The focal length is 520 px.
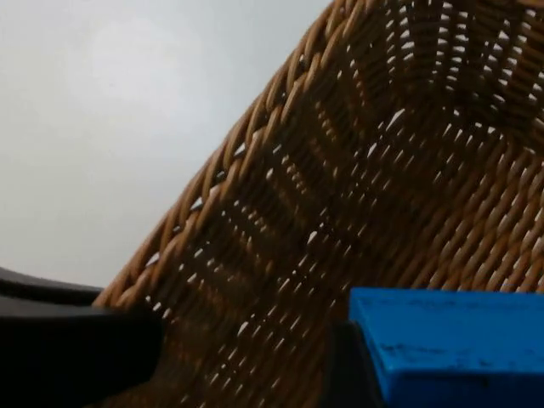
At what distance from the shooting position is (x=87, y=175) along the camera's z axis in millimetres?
403

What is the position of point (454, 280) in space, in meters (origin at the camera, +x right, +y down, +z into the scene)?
(0.080, 0.027, 0.228)

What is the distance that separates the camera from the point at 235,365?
0.704ft

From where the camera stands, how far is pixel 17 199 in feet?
1.35

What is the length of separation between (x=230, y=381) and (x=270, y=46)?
10.87 inches

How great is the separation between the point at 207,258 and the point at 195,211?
1.7cm

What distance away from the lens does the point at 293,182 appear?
0.664 ft

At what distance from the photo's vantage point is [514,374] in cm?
9.0

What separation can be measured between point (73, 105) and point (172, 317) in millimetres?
318

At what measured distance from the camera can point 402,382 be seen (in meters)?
0.09

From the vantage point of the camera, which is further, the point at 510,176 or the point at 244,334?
the point at 510,176

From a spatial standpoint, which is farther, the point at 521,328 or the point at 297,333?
the point at 297,333

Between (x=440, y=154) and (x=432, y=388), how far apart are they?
0.573 ft

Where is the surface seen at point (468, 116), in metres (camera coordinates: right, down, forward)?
(0.094, -0.049, 0.247)

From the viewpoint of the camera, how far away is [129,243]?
0.38 meters

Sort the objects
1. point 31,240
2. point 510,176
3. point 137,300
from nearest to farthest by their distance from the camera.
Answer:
point 137,300 → point 510,176 → point 31,240

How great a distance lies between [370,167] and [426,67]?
5.0 centimetres

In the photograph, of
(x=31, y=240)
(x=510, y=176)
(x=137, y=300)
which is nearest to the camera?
(x=137, y=300)

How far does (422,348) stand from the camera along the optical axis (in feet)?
0.32

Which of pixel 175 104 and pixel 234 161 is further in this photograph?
pixel 175 104

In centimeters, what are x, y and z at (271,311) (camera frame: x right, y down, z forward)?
(0.0, 4.0, 22.3)

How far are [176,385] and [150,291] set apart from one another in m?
0.06

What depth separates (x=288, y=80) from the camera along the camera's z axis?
175 mm
